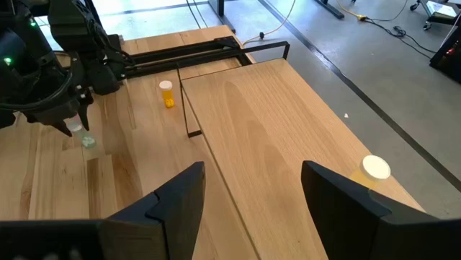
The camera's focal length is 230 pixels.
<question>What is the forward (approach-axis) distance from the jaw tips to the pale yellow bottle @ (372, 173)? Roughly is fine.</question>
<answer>10 centimeters from the fingertips.</answer>
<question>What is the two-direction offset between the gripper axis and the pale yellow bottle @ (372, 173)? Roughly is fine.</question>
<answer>Move the gripper 12 centimeters right and 6 centimeters down.</answer>
